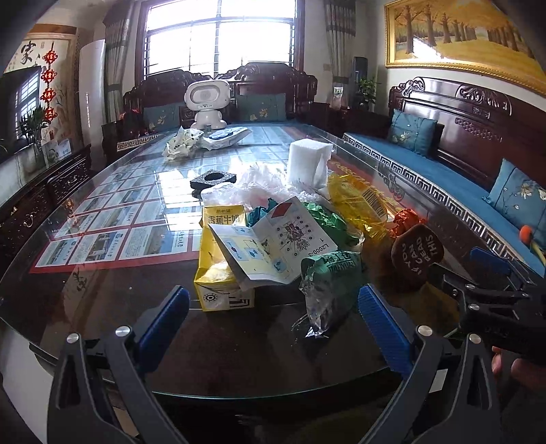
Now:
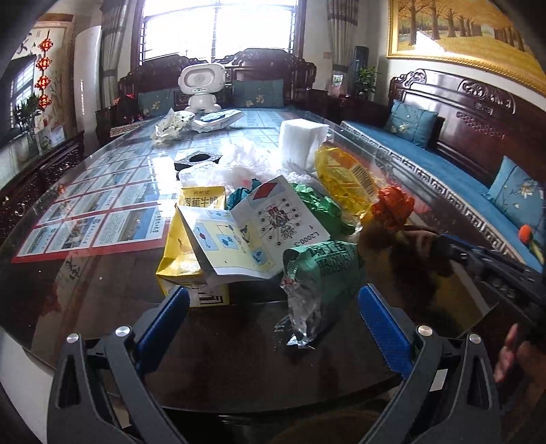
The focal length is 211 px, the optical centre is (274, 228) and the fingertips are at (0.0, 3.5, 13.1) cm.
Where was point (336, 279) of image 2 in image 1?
[344, 282]
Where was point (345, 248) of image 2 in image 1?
[350, 256]
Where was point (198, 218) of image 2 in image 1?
[227, 234]
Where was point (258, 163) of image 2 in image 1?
[272, 183]
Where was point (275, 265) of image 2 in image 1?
[293, 272]
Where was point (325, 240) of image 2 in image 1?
[334, 250]
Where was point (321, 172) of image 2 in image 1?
[330, 192]
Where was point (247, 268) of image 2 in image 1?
[271, 275]
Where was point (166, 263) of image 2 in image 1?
[201, 273]
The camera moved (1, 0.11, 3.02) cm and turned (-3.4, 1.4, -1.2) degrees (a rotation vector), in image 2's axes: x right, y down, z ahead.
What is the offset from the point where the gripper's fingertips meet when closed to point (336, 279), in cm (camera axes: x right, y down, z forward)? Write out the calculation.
In image 1: (344, 282)
Lens distortion: too large to triangulate
Depth by eye ~ 11.7 cm
Right of the camera ~ 3.7 cm
Down from the camera ~ 3.0 cm
From the fingertips = (right, down, depth) - fingertips = (3.7, 3.0, 11.7) - (0.0, 3.5, 13.1) = (3.7, -0.5, -1.4) cm
Would closing now pinch that exact spot? maybe
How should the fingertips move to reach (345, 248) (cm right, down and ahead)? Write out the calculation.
In image 1: (350, 256)
Lens distortion: small
Without the rotation = (350, 256) rotated by (3.4, -1.4, 1.2) degrees = (343, 245)
Shift in y = 245 - 248 = -3 px, too small to triangulate
Depth by eye ~ 13.1 cm
Right of the camera ~ 4.6 cm
Down from the camera ~ 1.3 cm
From the fingertips = (right, down, depth) - fingertips = (4.6, 1.3, 13.1) - (0.0, 3.5, 13.1) = (4.6, -2.2, 0.0) cm
Would closing now pinch that exact spot? no
